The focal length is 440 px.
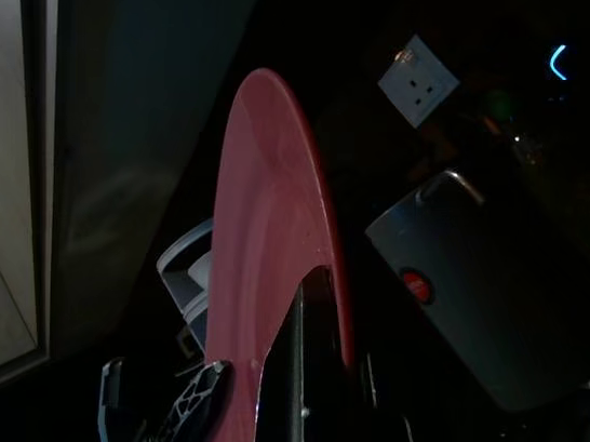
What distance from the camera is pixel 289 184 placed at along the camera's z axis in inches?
6.46

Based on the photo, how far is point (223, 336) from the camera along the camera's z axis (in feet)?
0.786

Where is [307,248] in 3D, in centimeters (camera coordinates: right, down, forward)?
(0.4, 0.9, 15.3)

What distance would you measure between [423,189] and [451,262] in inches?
3.28

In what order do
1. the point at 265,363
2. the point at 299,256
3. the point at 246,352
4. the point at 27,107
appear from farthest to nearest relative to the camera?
the point at 27,107, the point at 246,352, the point at 299,256, the point at 265,363

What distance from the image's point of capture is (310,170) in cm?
9.6

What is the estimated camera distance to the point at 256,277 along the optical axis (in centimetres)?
20.9

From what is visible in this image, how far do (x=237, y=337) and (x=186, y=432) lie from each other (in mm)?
61

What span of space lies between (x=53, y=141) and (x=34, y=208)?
17.9 centimetres

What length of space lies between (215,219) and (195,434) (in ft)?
0.380

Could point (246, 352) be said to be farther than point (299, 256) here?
Yes

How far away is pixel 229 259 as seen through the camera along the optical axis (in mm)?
238

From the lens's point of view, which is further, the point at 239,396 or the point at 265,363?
the point at 239,396

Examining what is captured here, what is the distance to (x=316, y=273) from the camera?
9.2cm

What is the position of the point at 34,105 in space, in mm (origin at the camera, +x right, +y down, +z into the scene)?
(-253, -112, 426)

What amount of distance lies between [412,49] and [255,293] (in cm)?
41.3

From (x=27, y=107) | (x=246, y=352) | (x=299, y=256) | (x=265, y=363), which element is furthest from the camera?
(x=27, y=107)

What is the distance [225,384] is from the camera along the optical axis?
9.05 inches

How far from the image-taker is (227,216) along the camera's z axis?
23.4 cm

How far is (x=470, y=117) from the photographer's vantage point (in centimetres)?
48.4

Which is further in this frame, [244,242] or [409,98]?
[409,98]

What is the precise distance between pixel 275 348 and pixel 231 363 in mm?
161

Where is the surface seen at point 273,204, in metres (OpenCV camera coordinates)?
(-0.009, -0.007, 0.185)
